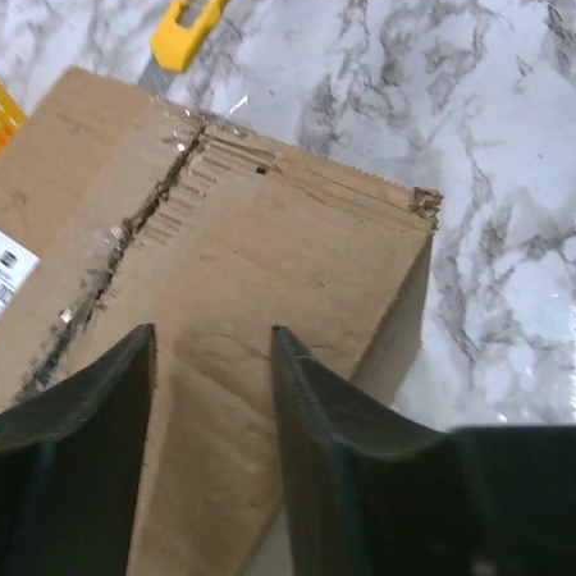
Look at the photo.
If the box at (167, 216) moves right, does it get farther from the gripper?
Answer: no
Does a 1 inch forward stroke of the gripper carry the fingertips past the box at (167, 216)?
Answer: no
